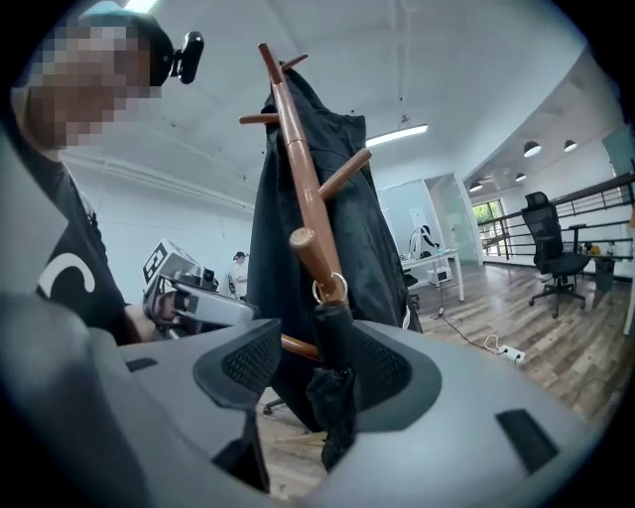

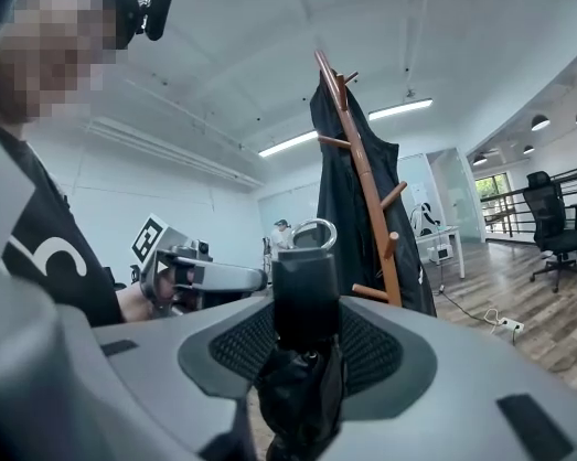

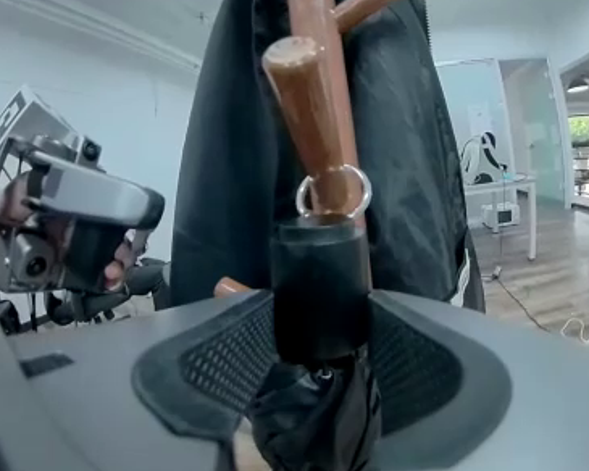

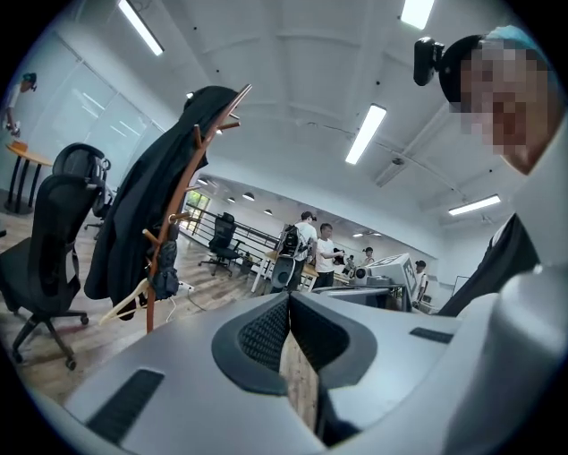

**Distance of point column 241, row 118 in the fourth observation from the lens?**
Point column 241, row 118 in the fourth observation has a depth from the camera of 300.0 cm.

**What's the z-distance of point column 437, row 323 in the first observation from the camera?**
The distance between the lens and point column 437, row 323 in the first observation is 139.9 cm.

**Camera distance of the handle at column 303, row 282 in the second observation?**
The depth of the handle at column 303, row 282 in the second observation is 9.4 cm.

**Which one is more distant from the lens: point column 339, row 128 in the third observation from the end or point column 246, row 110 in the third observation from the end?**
Out of point column 339, row 128 in the third observation from the end and point column 246, row 110 in the third observation from the end, the one further from the camera is point column 246, row 110 in the third observation from the end.

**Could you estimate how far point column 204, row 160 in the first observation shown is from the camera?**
Relative to the camera, point column 204, row 160 in the first observation shown sits at a depth of 231.8 cm.

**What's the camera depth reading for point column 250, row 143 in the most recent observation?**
From where the picture was taken, point column 250, row 143 in the most recent observation is about 371.5 cm away.

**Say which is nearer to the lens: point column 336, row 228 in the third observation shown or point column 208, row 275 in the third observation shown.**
Weighing point column 336, row 228 in the third observation shown against point column 208, row 275 in the third observation shown for camera distance, the nearer is point column 336, row 228 in the third observation shown.

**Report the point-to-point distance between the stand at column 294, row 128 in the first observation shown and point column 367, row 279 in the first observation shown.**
The direct distance between the stand at column 294, row 128 in the first observation shown and point column 367, row 279 in the first observation shown works out to 23.6 cm.

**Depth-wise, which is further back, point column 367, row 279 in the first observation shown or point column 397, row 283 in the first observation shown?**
Of point column 367, row 279 in the first observation shown and point column 397, row 283 in the first observation shown, the camera is farther from point column 397, row 283 in the first observation shown.

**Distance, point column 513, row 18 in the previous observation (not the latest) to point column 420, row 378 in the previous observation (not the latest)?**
The segment joining point column 513, row 18 in the previous observation (not the latest) and point column 420, row 378 in the previous observation (not the latest) has a length of 474.1 cm.

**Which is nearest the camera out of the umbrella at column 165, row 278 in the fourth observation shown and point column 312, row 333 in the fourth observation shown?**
Weighing the umbrella at column 165, row 278 in the fourth observation shown against point column 312, row 333 in the fourth observation shown for camera distance, the nearer is point column 312, row 333 in the fourth observation shown.

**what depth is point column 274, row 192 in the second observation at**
Along the camera's viewing axis, point column 274, row 192 in the second observation is 442.2 cm out.

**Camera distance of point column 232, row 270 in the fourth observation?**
Along the camera's viewing axis, point column 232, row 270 in the fourth observation is 291.6 cm out.

